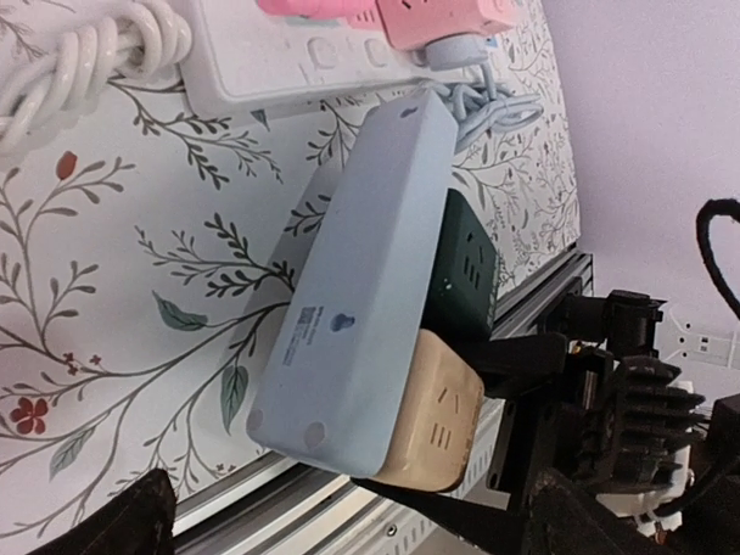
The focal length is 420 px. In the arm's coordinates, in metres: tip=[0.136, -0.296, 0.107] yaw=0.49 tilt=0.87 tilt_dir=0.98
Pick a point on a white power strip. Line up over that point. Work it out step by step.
White power strip: at (253, 60)
Spot straight below the gripper: (243, 440)
Error right in the picture ≈ 0.020 m
Error up in the picture ≈ 0.141 m
Picture right, in the arm's axes = (cos(yaw), sin(yaw)) = (cos(0.49), sin(0.49)) = (0.882, 0.471)
Picture up, in the arm's axes = (-sin(yaw), cos(yaw)) = (-0.471, 0.882)
Move = error right × picture right + error up × picture up = 0.020 × (0.882, 0.471) + 0.141 × (-0.471, 0.882) = (-0.049, 0.134) m
Target = tip + move = (0.136, -0.296) + (-0.049, 0.134) = (0.087, -0.162) m
Length of the move = √((-0.049)² + 0.134²) = 0.143 m
Lined up before the move (within 0.02 m)? 0.143 ≥ 0.02, so no
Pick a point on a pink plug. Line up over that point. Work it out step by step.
Pink plug: at (416, 23)
Spot straight below the gripper: (243, 440)
Error right in the picture ≈ 0.104 m
Error up in the picture ≈ 0.186 m
Picture right, in the arm's axes = (cos(yaw), sin(yaw)) = (cos(0.49), sin(0.49)) = (0.882, 0.471)
Picture up, in the arm's axes = (-sin(yaw), cos(yaw)) = (-0.471, 0.882)
Move = error right × picture right + error up × picture up = 0.104 × (0.882, 0.471) + 0.186 × (-0.471, 0.882) = (0.004, 0.213) m
Target = tip + move = (0.136, -0.296) + (0.004, 0.213) = (0.140, -0.083) m
Length of the move = √(0.004² + 0.213²) = 0.213 m
Lined up before the move (within 0.02 m)? 0.213 ≥ 0.02, so no
